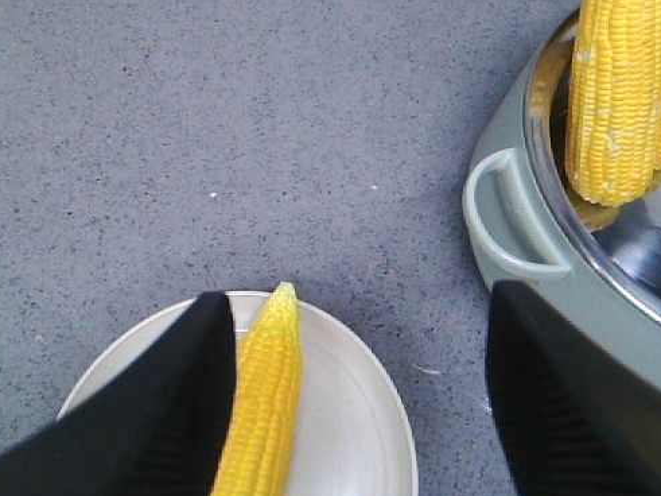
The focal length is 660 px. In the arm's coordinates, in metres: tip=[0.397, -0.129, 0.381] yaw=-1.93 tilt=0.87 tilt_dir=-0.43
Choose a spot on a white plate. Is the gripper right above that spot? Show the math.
White plate: at (353, 460)
Where the gripper would land: (299, 459)
Gap right in the picture ≈ 0.030 m
Gap up in the picture ≈ 0.000 m
Picture right, in the arm's axes = (cos(yaw), sin(yaw)) = (cos(-1.93), sin(-1.93)) = (-0.352, -0.936)
Picture up, in the arm's axes = (-sin(yaw), cos(yaw)) = (0.936, -0.352)
Move = gap right * picture right + gap up * picture up = 0.030 * (-0.352, -0.936) + 0.000 * (0.936, -0.352) = (-0.011, -0.028) m
New position = tip + move = (0.397, -0.129) + (-0.011, -0.028) = (0.386, -0.157) m
Distance to move = sqrt((-0.011)^2 + (-0.028)^2) = 0.030 m
Lined up (within 0.02 m)? 0.030 >= 0.02, so no
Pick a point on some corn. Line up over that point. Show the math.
Corn: at (257, 450)
Where the gripper would land: (299, 459)
Gap right in the picture ≈ -0.022 m
Gap up in the picture ≈ 0.000 m
Picture right, in the arm's axes = (cos(yaw), sin(yaw)) = (cos(-1.93), sin(-1.93)) = (-0.352, -0.936)
Picture up, in the arm's axes = (-sin(yaw), cos(yaw)) = (0.936, -0.352)
Move = gap right * picture right + gap up * picture up = -0.022 * (-0.352, -0.936) + 0.000 * (0.936, -0.352) = (0.008, 0.021) m
New position = tip + move = (0.397, -0.129) + (0.008, 0.021) = (0.405, -0.108) m
Distance to move = sqrt(0.008^2 + 0.021^2) = 0.022 m
Lined up to begin with (within 0.02 m)? 0.022 >= 0.02, so no
